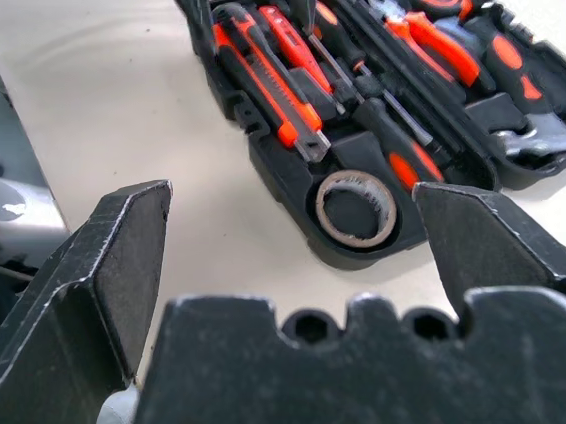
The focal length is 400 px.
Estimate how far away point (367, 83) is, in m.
0.297
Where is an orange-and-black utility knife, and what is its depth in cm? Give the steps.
Location: (247, 58)
Edge pixels: (250, 95), (287, 71)
Span in pixels = √((287 − 250)² + (95 − 71)²) = 44 px
Actual span ≈ 3.3 cm
Depth = focal length × actual span / span in pixels = 400 × 3.3 / 44 = 30.0 cm
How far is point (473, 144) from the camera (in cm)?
26.8
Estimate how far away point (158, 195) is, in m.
0.096
